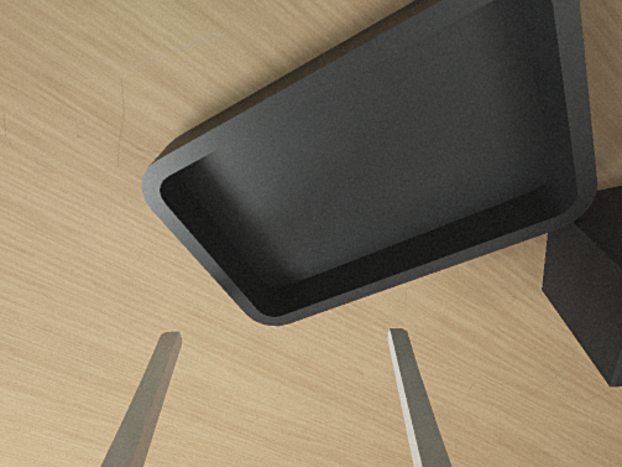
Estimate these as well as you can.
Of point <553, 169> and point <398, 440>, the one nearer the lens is point <553, 169>.
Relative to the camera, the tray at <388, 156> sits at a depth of 12.4 centimetres.
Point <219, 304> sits 17.1 centimetres from the camera.
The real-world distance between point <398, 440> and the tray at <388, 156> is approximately 20.1 centimetres.
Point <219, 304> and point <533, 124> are 14.3 centimetres apart.
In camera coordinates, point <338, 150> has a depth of 12.4 centimetres.
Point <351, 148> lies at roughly 12.3 centimetres from the camera.
